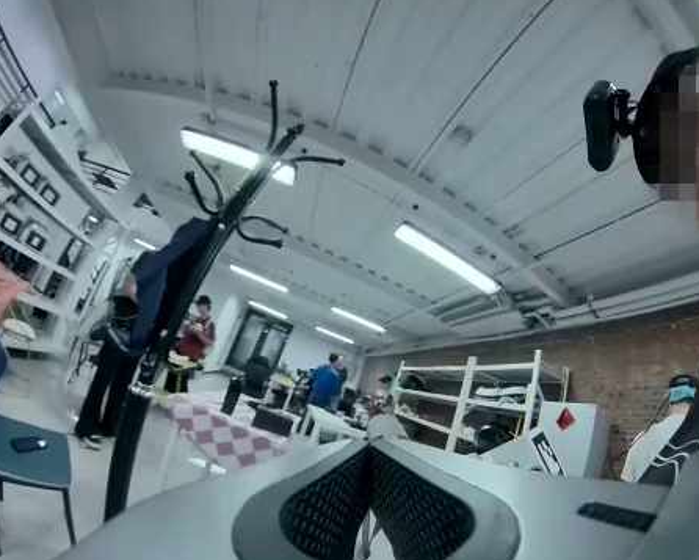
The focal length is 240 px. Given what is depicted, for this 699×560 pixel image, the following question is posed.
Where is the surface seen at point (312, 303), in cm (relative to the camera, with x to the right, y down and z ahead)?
(-68.9, 42.9, 437.3)

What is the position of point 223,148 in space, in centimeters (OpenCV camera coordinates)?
(-105.5, -113.0, 181.0)

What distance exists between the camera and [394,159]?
183.3 centimetres

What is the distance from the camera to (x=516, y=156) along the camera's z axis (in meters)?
1.362

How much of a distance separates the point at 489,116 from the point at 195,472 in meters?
3.280

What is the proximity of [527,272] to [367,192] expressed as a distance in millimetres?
1729

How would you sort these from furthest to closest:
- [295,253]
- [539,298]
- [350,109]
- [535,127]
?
[295,253] → [539,298] → [350,109] → [535,127]

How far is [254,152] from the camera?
1.784 m

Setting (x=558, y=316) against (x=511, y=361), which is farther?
(x=511, y=361)

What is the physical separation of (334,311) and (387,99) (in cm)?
348.1

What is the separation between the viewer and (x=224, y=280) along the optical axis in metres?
4.684

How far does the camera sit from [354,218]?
2.669 m

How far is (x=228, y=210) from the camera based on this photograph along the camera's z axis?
19.17 inches

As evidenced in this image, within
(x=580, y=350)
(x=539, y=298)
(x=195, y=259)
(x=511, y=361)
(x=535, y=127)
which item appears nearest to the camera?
(x=195, y=259)

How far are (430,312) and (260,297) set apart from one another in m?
3.179

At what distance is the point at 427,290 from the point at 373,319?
1354 mm

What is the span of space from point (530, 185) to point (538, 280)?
101.0 centimetres

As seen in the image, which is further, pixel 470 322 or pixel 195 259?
pixel 470 322

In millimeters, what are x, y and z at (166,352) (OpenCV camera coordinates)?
(-365, 129, 395)

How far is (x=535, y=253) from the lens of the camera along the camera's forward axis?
1949 millimetres

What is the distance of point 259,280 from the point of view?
4280mm

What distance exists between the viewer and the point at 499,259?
87.81 inches

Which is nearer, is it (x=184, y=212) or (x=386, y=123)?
(x=386, y=123)
